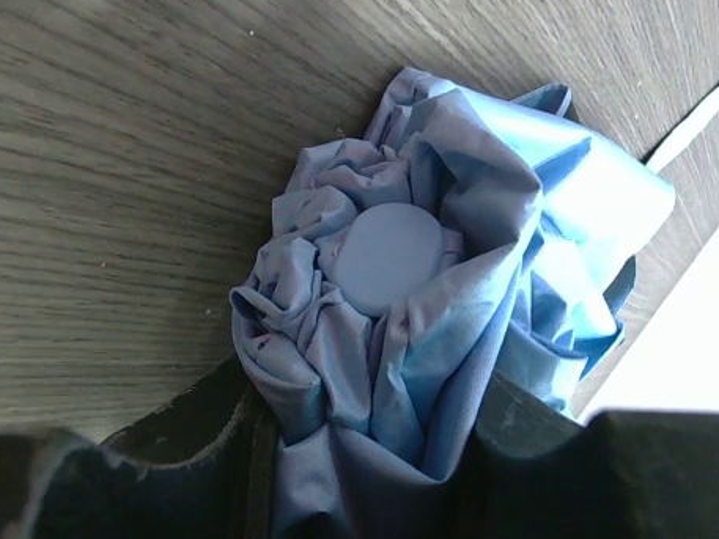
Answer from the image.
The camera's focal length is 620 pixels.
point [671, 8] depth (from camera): 0.225 meters.
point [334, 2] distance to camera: 0.115 meters.
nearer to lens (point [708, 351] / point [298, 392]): Point [298, 392].
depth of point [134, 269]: 0.119 meters.
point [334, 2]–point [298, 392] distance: 0.073 meters.
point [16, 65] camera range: 0.084 meters.
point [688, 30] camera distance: 0.248 meters.
